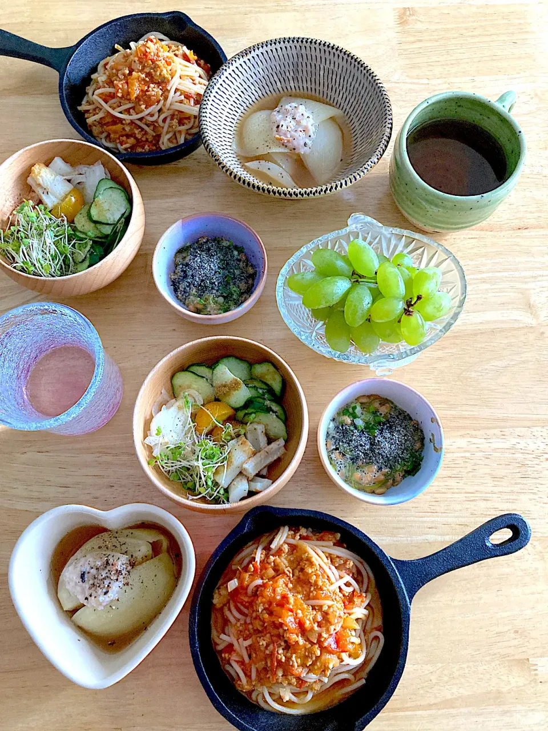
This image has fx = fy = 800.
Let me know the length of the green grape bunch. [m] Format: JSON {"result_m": 0.121}
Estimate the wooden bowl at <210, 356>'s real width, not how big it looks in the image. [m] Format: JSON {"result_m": 0.134}
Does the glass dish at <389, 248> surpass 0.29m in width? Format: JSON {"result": false}
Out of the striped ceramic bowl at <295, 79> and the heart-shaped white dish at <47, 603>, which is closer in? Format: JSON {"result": "heart-shaped white dish"}
